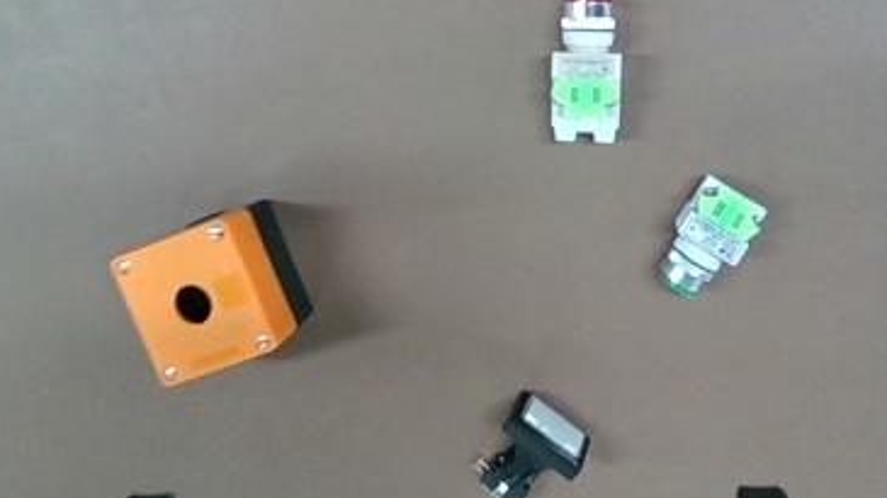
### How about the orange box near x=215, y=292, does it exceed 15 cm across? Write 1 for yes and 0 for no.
0

